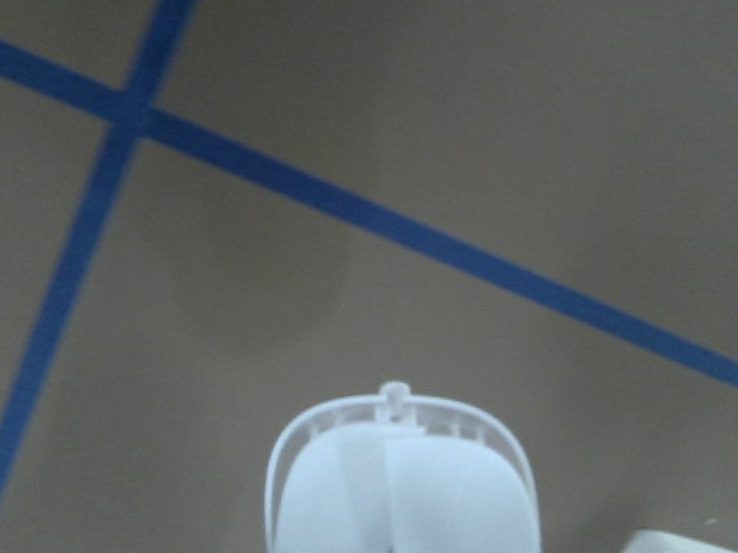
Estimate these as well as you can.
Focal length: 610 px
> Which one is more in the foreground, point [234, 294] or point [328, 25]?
Point [328, 25]
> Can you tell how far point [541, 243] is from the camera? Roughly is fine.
~23 centimetres
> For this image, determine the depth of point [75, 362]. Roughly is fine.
~22 centimetres
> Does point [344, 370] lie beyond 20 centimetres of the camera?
Yes
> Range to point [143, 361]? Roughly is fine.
~23 centimetres
